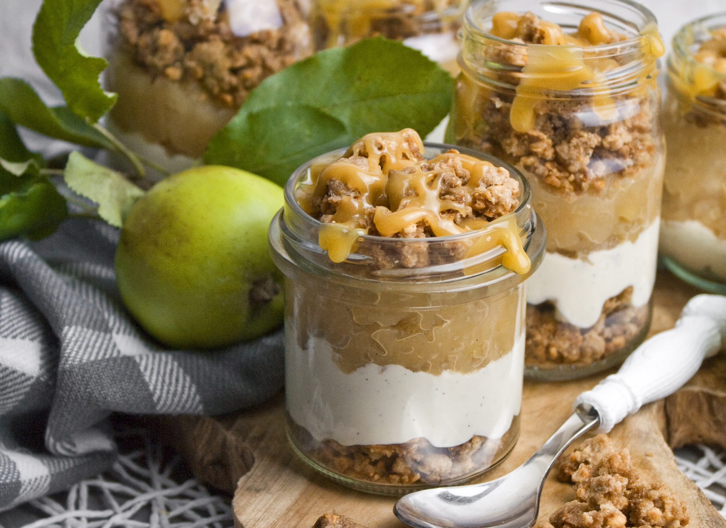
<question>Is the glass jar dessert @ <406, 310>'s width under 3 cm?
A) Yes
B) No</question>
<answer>B)</answer>
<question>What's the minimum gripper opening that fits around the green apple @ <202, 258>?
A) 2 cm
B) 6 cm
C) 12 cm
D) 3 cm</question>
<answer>B)</answer>
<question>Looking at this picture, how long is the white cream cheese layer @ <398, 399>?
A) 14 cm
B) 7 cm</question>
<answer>B)</answer>
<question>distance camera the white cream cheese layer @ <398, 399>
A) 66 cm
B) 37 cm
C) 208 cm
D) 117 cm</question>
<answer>B)</answer>
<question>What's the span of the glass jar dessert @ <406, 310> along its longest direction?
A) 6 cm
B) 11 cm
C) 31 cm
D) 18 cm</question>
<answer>B)</answer>
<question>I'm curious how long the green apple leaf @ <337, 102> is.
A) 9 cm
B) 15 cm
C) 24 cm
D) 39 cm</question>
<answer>A)</answer>
